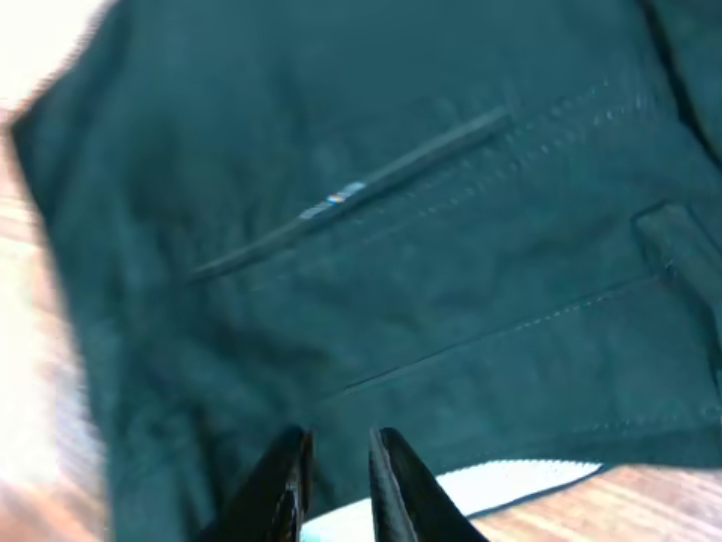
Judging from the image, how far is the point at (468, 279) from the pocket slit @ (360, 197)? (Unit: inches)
2.0

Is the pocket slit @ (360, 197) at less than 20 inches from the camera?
Yes

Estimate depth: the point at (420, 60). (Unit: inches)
6.8

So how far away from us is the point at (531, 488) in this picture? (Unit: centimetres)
16.8

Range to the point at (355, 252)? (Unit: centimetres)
18.7

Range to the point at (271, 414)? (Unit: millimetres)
208

